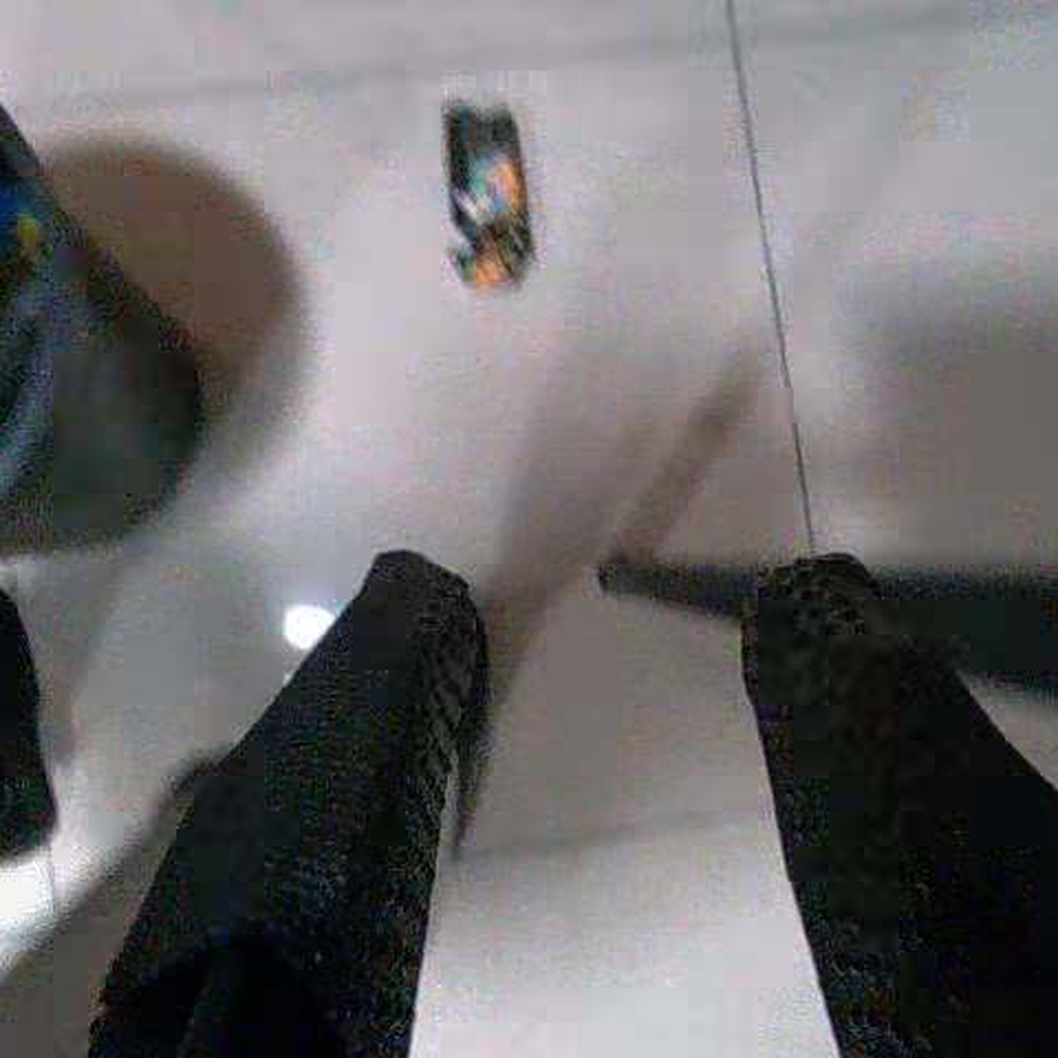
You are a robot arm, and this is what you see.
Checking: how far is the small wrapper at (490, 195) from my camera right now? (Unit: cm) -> around 61 centimeters
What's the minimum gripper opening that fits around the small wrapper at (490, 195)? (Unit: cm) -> around 5 centimeters
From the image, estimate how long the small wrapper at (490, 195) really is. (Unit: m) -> around 0.13 meters
